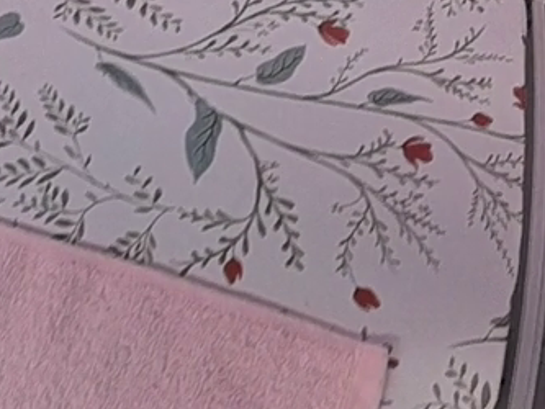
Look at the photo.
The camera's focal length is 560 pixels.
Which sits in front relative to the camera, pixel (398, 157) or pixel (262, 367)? pixel (262, 367)
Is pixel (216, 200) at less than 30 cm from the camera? yes
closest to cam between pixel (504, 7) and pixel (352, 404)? pixel (352, 404)
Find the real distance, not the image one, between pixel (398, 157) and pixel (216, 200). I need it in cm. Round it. 8 cm
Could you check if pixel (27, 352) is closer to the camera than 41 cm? yes
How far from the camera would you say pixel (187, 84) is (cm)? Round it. 26 cm
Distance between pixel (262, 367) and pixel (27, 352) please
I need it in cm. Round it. 10 cm
